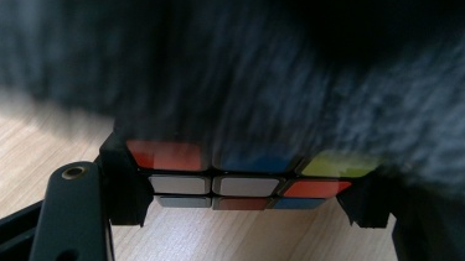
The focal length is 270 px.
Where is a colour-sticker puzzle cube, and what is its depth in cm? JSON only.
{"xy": [239, 186], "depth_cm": 7.4}
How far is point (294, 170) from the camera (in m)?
0.065
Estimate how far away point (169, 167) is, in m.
0.067
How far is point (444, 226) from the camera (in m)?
0.048
